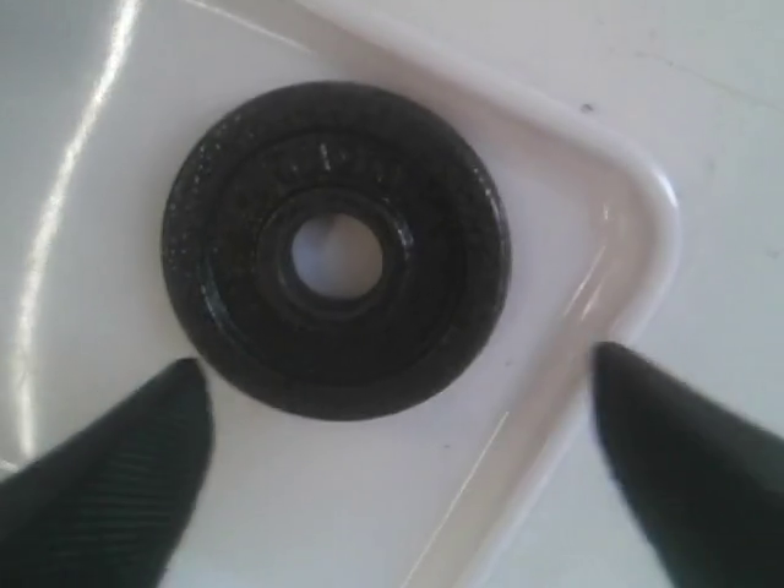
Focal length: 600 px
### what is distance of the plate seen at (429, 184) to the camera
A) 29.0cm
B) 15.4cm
B

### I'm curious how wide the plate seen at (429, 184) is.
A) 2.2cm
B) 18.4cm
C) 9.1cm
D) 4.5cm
C

